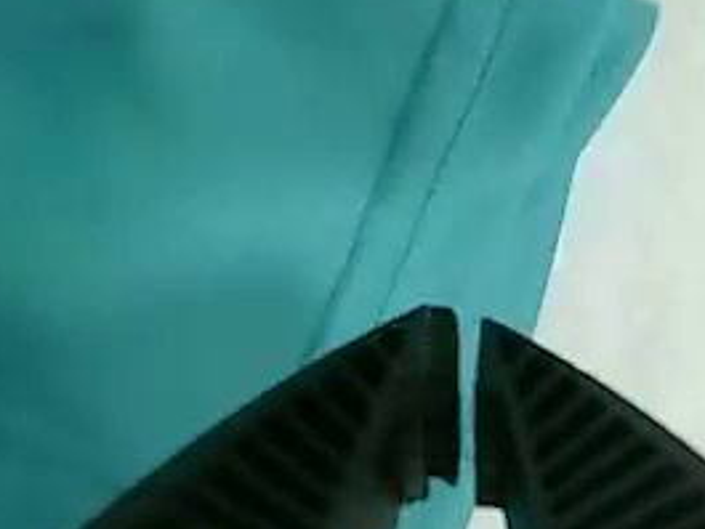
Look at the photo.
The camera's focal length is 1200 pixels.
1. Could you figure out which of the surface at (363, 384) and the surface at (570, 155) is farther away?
the surface at (570, 155)
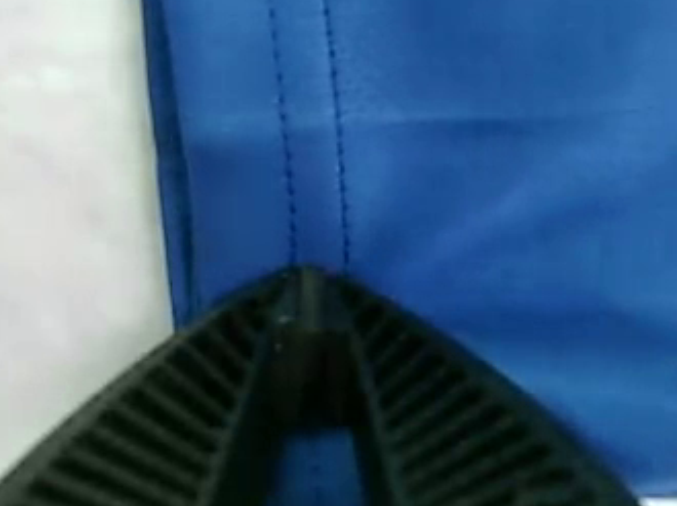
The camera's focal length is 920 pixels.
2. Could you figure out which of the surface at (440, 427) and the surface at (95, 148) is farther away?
the surface at (95, 148)
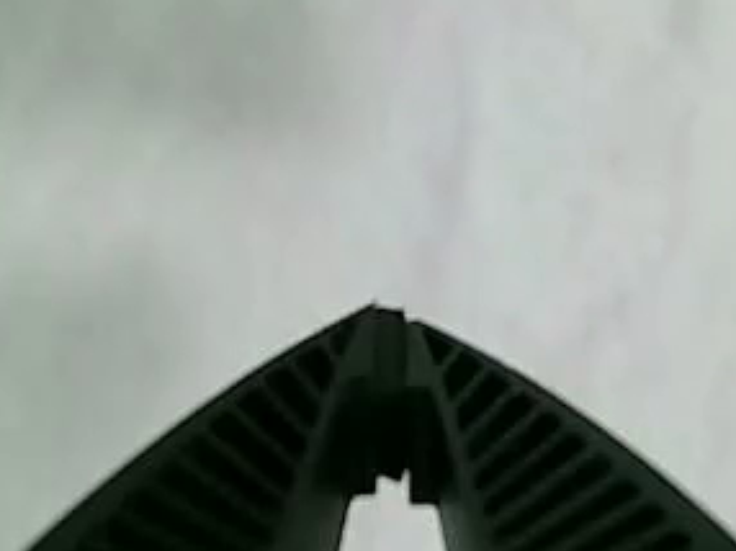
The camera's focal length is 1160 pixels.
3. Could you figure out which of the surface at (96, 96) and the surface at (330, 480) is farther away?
the surface at (96, 96)
